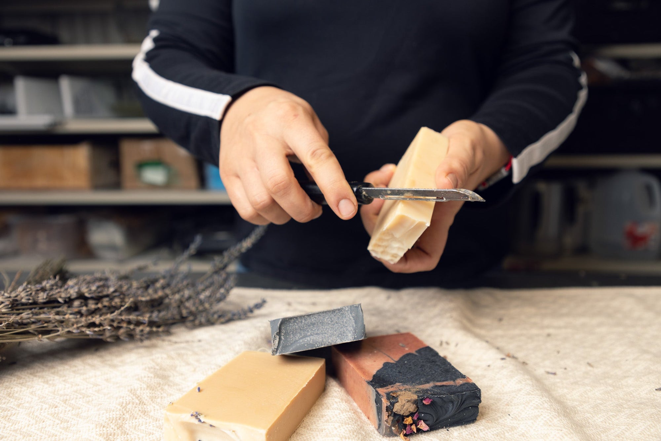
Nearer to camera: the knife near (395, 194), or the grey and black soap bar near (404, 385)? The grey and black soap bar.
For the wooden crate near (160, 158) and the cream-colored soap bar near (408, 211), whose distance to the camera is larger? The wooden crate.
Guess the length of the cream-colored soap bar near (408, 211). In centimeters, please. 10.2 centimeters.
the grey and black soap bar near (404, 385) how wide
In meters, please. 0.058 meters.
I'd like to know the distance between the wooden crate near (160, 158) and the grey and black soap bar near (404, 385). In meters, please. 0.970 meters.
